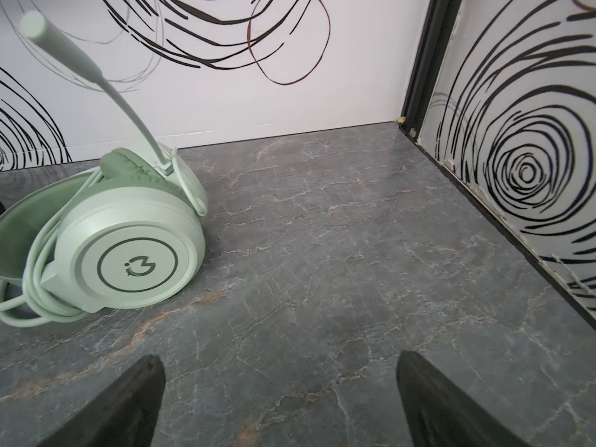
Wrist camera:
The distance from the camera to the surface at column 430, row 22 is three hundred seventy-seven millimetres.
For the surface at column 300, row 137 versus the surface at column 121, row 367, closer to the camera is the surface at column 121, row 367.
From the surface at column 342, row 203 to the surface at column 503, row 170 it is two hundred five millimetres.
Looking through the camera, the surface at column 503, row 170 is about three hundred twenty-seven millimetres away.
Of the surface at column 158, row 299 and the surface at column 342, row 203, the lower depth value goes to the surface at column 158, row 299.
The distance between the camera and the surface at column 520, row 379 comes out to one hundred seventy-six millimetres.
The actual distance between the surface at column 121, row 367 and the surface at column 520, row 379 is close to two hundred seventy-seven millimetres.
